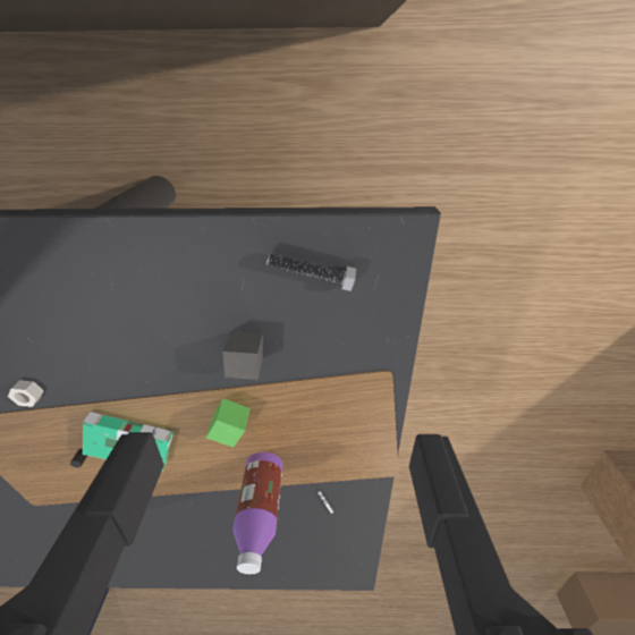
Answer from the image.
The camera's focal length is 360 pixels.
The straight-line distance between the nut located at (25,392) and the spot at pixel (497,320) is 1300mm.
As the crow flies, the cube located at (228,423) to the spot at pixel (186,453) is 155mm.
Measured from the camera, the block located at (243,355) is 425mm away.
